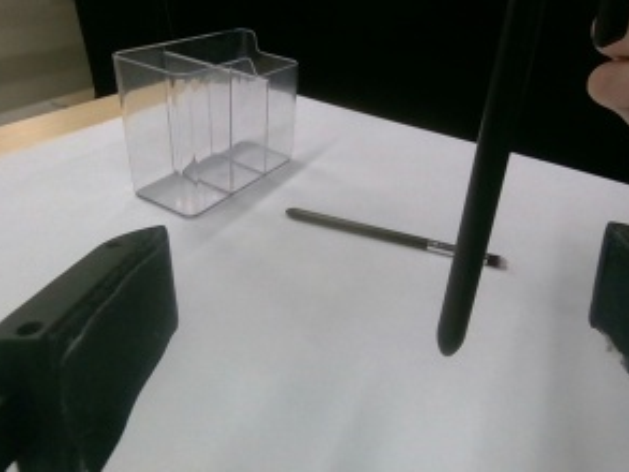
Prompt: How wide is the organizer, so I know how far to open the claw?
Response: Around 5.1 inches, I'd say.

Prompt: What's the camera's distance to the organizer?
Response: 11.2 inches from the camera.

